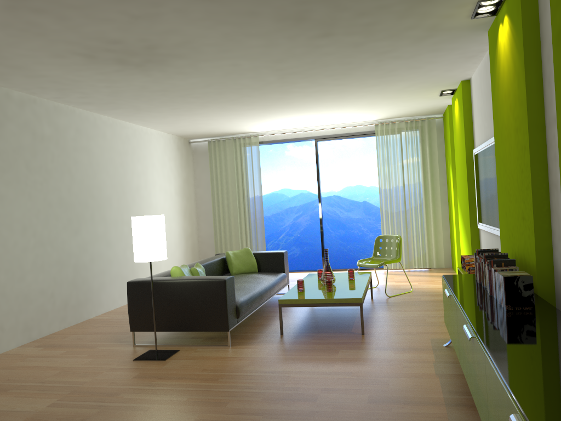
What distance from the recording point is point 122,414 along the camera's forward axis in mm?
3078

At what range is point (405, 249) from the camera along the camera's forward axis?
840 cm

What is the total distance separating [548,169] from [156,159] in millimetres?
6209

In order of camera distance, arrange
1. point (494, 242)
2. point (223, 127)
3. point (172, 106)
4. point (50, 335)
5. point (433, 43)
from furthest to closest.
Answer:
1. point (223, 127)
2. point (172, 106)
3. point (50, 335)
4. point (494, 242)
5. point (433, 43)

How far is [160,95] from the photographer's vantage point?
223 inches

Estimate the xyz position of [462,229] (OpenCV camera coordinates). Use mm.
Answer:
(2511, 269, 6717)

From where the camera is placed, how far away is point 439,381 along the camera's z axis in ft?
10.8

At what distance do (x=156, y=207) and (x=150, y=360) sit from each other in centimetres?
407

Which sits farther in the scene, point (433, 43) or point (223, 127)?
point (223, 127)

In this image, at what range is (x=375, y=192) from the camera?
580 inches

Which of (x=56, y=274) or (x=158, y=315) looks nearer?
(x=158, y=315)

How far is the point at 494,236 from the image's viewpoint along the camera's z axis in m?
4.95

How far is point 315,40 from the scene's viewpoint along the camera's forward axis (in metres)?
4.11

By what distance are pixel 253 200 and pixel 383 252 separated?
3103mm

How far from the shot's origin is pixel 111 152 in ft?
22.1

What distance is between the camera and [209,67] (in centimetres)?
469

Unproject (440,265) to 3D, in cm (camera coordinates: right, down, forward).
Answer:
(273, 93, 829)

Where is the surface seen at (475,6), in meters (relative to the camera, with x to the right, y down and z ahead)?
(1.44, -1.51, 3.59)

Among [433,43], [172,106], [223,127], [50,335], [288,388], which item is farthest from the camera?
[223,127]

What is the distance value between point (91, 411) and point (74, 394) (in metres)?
0.42

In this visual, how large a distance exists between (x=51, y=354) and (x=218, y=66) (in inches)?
124

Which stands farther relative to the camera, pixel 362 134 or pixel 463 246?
pixel 362 134

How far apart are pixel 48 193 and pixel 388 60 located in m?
3.97
